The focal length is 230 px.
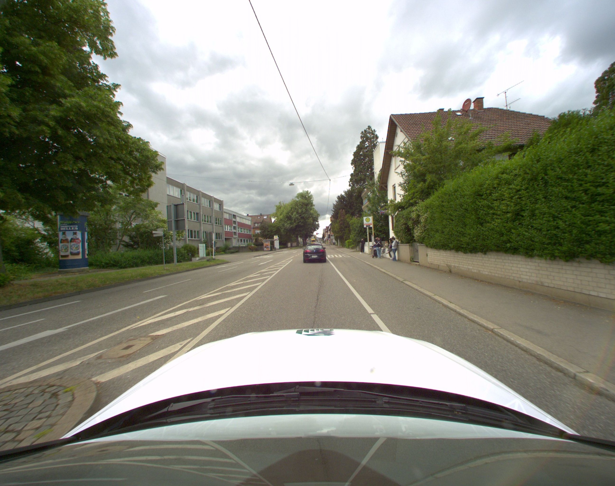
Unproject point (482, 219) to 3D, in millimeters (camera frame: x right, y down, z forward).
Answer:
(4754, -607, 6405)

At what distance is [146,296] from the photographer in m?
7.17

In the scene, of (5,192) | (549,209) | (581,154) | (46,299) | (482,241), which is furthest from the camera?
(46,299)

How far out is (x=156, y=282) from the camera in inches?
419

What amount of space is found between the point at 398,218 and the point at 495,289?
26.1 feet

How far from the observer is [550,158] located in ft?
14.8

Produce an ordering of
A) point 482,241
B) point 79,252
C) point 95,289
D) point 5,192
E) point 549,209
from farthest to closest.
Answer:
1. point 79,252
2. point 95,289
3. point 5,192
4. point 482,241
5. point 549,209

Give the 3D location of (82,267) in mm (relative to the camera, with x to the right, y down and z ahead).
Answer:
(-15804, 1765, 15839)

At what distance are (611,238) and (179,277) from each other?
14432mm

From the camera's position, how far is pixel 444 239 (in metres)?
8.51

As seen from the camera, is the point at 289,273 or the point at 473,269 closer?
the point at 473,269

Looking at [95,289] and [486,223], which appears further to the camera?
[95,289]

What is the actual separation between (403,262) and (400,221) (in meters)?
2.31

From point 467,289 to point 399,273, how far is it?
11.4 feet

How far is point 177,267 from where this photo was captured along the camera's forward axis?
16397 mm

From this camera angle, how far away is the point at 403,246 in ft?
45.1

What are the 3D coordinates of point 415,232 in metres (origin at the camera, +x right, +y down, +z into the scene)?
(5.05, -0.45, 11.25)

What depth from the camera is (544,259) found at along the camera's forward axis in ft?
16.7

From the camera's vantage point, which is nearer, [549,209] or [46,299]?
[549,209]

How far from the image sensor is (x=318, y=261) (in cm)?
1700

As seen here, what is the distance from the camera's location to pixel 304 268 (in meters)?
12.7

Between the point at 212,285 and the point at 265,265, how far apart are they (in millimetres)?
6678

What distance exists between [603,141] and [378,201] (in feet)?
94.5
